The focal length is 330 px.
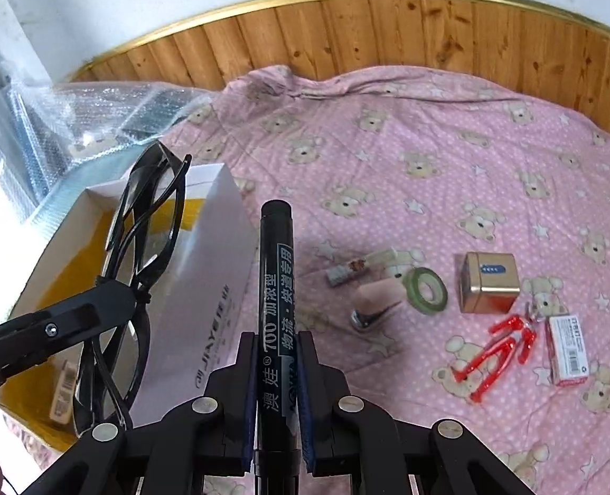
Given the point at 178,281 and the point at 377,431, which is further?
the point at 178,281

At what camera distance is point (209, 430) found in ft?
0.227

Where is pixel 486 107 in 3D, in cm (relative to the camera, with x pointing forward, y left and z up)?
(48.2, -33.1, 25.1)

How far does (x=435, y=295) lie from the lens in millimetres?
309

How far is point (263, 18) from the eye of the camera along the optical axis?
531mm

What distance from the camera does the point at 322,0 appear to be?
471 millimetres

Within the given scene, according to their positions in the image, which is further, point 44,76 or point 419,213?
point 44,76

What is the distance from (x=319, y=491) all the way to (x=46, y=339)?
0.238 meters

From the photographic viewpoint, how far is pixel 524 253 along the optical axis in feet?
1.047

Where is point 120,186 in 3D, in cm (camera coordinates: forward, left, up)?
(35.6, 23.0, 7.9)

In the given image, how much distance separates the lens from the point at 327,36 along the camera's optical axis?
531mm

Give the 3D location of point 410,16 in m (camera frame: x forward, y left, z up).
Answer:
(0.446, -0.197, 0.404)

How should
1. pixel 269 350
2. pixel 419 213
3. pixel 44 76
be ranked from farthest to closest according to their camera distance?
1. pixel 44 76
2. pixel 419 213
3. pixel 269 350

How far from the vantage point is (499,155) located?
42.3 centimetres

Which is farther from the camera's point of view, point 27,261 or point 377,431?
point 27,261

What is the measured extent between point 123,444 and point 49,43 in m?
1.061

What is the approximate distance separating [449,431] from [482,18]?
61.0 cm

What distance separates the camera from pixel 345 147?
0.490 meters

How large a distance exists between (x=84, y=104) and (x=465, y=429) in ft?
3.129

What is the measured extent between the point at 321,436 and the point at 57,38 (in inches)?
43.37

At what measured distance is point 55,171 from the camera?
748 millimetres

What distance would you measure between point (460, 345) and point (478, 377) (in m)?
0.037

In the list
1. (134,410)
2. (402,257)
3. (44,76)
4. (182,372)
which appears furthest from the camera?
(44,76)
